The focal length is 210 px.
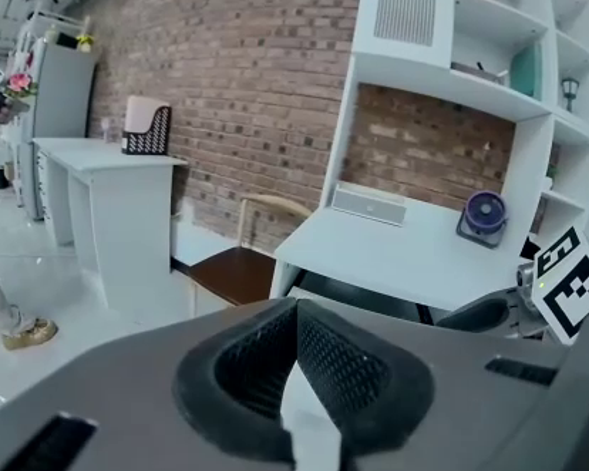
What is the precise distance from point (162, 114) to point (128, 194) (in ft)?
1.771

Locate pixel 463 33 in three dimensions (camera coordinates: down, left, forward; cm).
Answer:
(-77.2, -69.9, 48.6)

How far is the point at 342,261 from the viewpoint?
388mm

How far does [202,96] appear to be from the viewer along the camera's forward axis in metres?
0.967

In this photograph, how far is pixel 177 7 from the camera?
798mm

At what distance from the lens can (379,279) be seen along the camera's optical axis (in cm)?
35.1

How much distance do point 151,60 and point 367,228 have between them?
1665mm

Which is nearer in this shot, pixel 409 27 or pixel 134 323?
pixel 409 27

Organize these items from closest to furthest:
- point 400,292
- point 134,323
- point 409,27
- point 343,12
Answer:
point 400,292
point 409,27
point 343,12
point 134,323

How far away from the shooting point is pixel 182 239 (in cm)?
131.1

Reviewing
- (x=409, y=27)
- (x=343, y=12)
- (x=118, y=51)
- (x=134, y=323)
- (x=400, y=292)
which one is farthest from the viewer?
(x=118, y=51)

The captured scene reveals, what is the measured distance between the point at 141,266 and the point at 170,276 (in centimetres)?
26.1

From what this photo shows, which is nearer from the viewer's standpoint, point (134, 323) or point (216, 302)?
point (134, 323)

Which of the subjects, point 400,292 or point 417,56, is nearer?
point 400,292

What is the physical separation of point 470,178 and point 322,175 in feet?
2.194

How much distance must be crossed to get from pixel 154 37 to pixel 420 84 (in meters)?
1.659

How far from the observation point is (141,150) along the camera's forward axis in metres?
0.988

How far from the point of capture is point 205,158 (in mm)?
1086

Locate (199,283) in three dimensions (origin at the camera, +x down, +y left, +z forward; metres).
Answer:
(0.188, 0.349, 0.773)

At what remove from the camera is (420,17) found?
1.242 feet

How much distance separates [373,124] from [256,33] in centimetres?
76.2

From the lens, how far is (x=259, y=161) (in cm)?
100.6

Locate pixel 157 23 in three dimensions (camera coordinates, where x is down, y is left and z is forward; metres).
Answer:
(-1.397, 0.965, 0.865)
